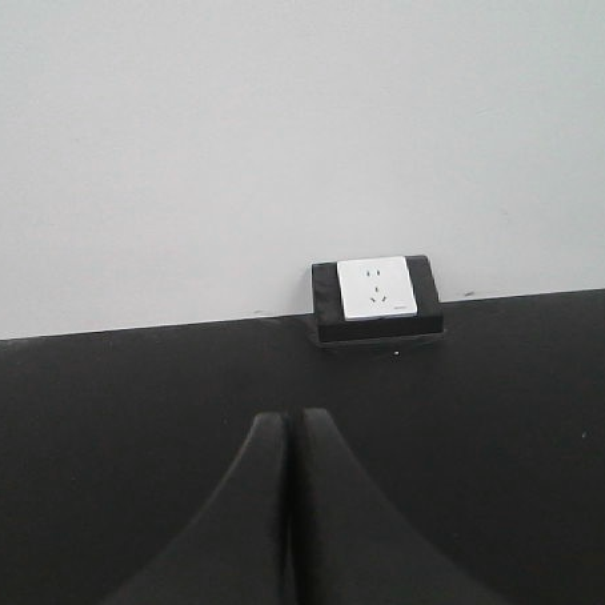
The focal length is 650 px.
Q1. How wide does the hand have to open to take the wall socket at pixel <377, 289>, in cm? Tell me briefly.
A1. Around 8.5 centimetres, I'd say.

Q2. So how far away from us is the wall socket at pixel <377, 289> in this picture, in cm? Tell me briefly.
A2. That's 78.1 centimetres.

